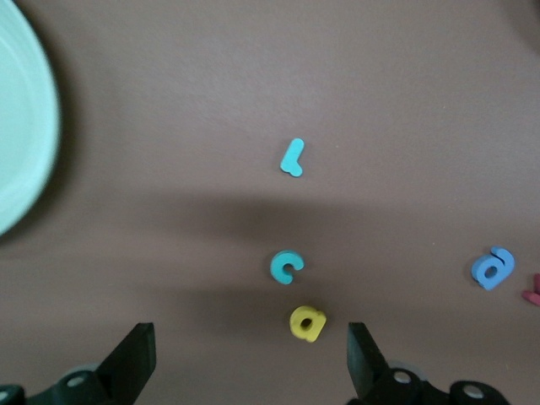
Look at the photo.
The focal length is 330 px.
In a horizontally flipped, selfie-style version of this photo, is the green plate at pixel column 22, row 152 on the left or right?
Right.
Should a planner that only sees the right half of the picture be able to grasp the green plate at pixel column 22, row 152?
No.
